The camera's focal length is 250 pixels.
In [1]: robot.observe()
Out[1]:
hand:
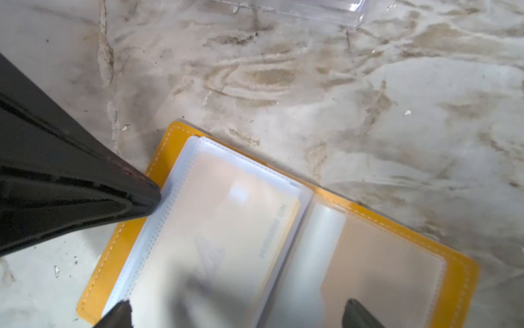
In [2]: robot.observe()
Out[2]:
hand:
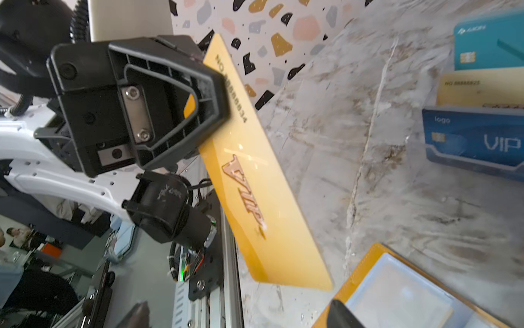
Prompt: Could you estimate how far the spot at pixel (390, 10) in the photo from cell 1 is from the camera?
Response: About 15.1cm.

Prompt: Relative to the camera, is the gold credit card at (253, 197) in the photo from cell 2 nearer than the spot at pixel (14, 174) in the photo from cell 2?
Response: Yes.

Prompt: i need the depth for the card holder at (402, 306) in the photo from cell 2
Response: About 21.0cm.

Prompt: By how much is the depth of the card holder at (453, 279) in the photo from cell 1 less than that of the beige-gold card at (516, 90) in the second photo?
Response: 8.8cm.

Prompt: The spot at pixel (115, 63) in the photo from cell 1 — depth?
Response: About 14.9cm.

